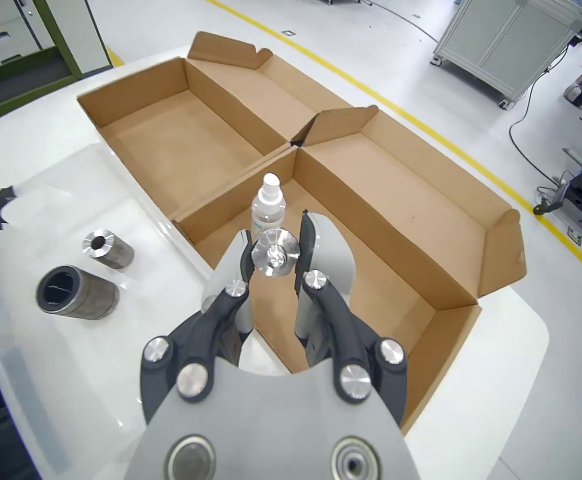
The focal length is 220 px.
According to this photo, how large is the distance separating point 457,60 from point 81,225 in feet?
9.492

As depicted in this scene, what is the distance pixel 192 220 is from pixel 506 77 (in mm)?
2759

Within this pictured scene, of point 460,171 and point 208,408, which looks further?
point 460,171

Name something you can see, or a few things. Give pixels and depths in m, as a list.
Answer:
- cylinder [107,248]: 0.256 m
- tray [68,387]: 0.228 m
- bottle [268,205]: 0.227 m

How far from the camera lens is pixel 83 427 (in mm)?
213

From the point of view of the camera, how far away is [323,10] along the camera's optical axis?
93.18 inches

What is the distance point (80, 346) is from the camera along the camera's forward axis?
25.0 centimetres

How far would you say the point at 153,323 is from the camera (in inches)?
10.69

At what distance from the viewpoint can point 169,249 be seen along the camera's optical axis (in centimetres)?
31.3

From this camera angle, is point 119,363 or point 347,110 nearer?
point 119,363

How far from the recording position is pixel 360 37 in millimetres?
2092

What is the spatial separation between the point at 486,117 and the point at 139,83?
97.03 inches

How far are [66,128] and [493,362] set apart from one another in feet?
2.754

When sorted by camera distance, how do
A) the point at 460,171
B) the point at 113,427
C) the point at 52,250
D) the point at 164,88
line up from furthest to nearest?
1. the point at 164,88
2. the point at 460,171
3. the point at 52,250
4. the point at 113,427

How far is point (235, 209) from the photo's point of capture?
0.328m

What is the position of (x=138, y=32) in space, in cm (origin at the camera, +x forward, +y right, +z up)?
(179.6, -129.4, 179.3)

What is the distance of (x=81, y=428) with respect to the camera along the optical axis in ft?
0.697

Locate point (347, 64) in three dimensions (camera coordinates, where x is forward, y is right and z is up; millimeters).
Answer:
(1788, 547, 1436)
